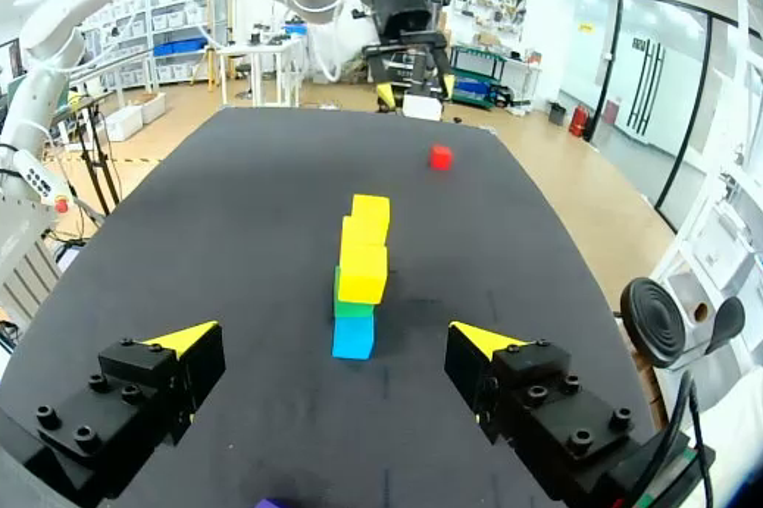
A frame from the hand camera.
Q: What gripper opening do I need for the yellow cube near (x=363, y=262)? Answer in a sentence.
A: A grasp on the yellow cube near (x=363, y=262) requires a jaw opening of about 31 millimeters.
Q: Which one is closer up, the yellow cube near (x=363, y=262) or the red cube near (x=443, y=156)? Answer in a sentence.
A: For the yellow cube near (x=363, y=262) versus the red cube near (x=443, y=156), closer to the camera is the yellow cube.
